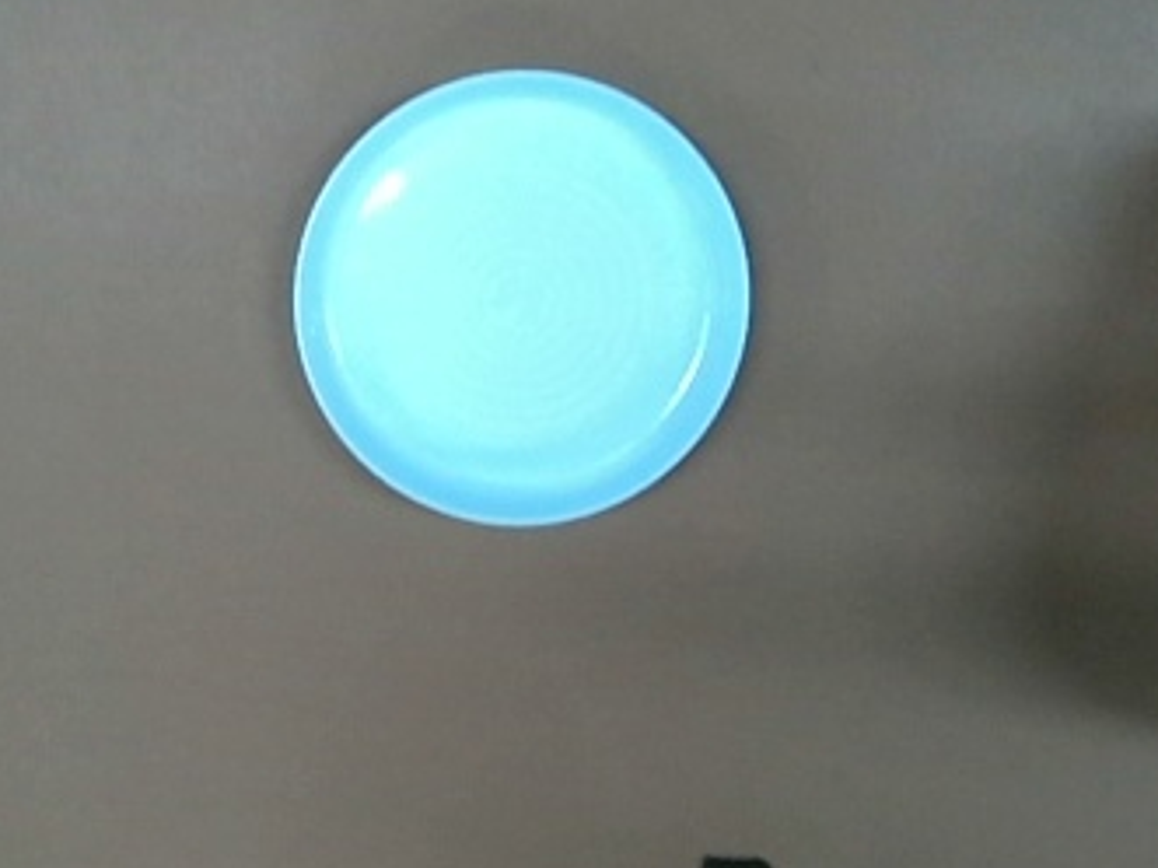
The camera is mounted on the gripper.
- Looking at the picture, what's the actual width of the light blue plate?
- about 18.6 cm
